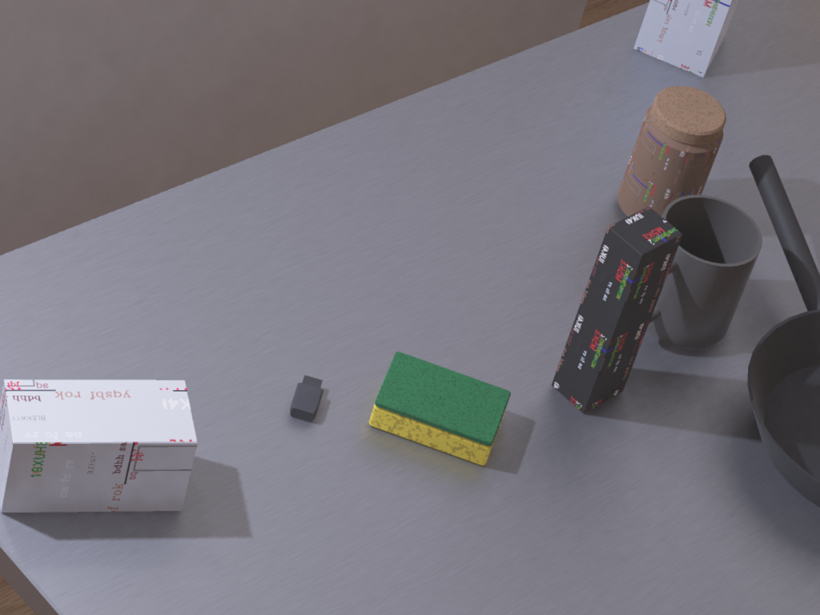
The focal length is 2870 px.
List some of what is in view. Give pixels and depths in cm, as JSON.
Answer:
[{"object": "mug", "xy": [705, 271], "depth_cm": 240.0}, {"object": "box", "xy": [94, 445], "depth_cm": 212.8}]

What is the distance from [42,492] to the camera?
7.068 ft

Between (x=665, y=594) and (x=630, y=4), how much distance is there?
6.977 ft

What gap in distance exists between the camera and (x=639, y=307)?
7.592 ft

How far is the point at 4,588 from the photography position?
3.211 m

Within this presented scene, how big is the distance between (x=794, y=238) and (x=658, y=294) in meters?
0.232

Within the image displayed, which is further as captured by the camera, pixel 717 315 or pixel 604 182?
pixel 604 182

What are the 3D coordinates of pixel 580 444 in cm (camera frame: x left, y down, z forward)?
(-13.9, 11.3, 234.8)

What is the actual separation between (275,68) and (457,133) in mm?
482

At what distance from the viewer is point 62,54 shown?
277.6cm

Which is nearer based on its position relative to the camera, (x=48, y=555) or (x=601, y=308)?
(x=48, y=555)

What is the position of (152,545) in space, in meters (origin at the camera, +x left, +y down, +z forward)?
(0.195, 0.181, 2.171)

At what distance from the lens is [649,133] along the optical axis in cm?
250.3

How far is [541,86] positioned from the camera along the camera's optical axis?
2.678 meters

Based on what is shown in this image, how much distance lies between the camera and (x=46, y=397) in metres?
2.148

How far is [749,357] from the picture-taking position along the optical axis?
2.469 m

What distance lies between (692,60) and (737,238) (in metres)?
0.319

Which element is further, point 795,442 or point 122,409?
point 795,442
